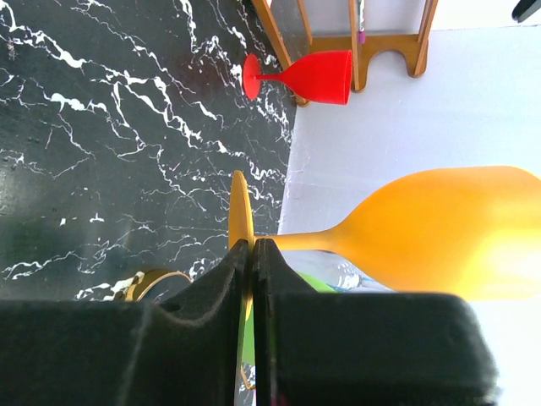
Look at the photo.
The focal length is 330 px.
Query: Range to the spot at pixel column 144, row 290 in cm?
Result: 36
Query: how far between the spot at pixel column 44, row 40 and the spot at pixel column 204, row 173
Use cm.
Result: 25
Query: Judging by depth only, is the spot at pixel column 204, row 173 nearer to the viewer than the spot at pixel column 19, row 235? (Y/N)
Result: N.
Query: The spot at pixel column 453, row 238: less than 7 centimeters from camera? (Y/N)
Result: N.
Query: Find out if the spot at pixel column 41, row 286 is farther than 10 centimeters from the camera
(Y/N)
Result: Y.
